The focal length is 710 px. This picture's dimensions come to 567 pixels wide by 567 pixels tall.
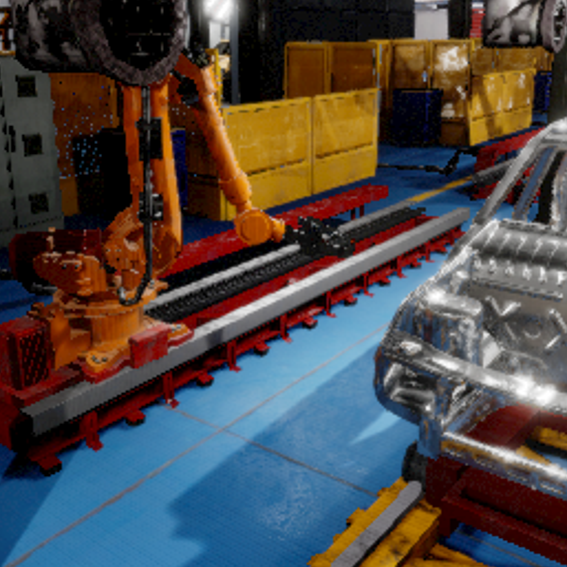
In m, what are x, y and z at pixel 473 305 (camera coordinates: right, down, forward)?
(0.95, 0.10, 3.58)

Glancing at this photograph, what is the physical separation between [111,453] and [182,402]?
0.70 meters

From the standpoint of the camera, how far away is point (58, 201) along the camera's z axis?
880 centimetres

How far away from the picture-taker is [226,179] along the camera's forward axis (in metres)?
4.56

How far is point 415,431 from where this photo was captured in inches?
177

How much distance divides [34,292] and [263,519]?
3.58 meters

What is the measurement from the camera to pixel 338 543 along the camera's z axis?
10.5 feet

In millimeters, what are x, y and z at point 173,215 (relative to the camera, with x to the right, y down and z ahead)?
(-684, -431, 4319)

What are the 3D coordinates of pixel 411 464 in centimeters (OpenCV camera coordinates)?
(62, 87, 350)

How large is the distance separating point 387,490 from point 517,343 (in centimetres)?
105

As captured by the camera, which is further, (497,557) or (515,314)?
(515,314)

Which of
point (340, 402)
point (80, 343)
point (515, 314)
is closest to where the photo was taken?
point (515, 314)

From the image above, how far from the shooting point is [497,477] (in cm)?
335

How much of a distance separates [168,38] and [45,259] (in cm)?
160

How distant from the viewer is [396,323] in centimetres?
348

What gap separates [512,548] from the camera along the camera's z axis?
3508 mm

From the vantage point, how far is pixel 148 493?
12.8 feet

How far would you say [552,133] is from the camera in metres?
4.25

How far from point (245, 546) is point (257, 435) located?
0.99m

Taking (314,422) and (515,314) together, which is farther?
(314,422)

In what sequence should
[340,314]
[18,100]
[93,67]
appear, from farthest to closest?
[18,100], [340,314], [93,67]

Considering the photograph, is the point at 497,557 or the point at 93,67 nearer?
the point at 93,67

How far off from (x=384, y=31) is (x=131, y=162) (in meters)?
22.2
